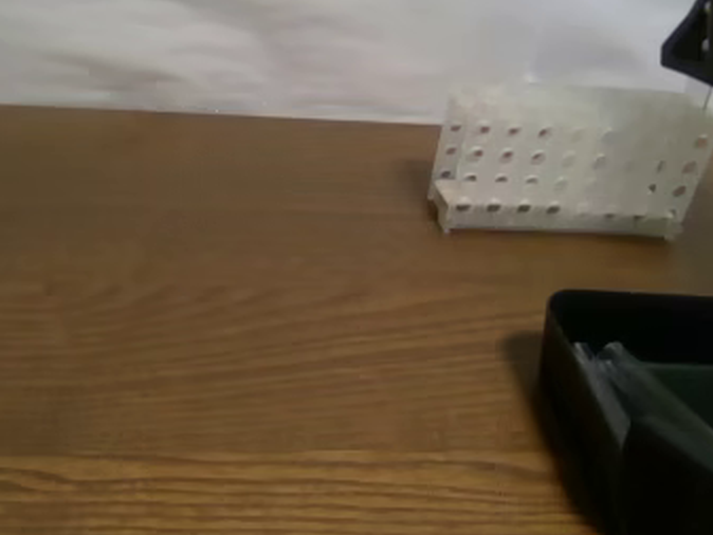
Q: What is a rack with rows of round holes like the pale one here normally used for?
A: Holding or organizing small items
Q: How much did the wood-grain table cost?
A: Can't tell from the photo
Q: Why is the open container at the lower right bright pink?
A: It isn't pink; the container at the lower right is black.
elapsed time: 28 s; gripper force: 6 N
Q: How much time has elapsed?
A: The elapsed time is 28 s.
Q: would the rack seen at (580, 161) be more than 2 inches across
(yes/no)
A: yes
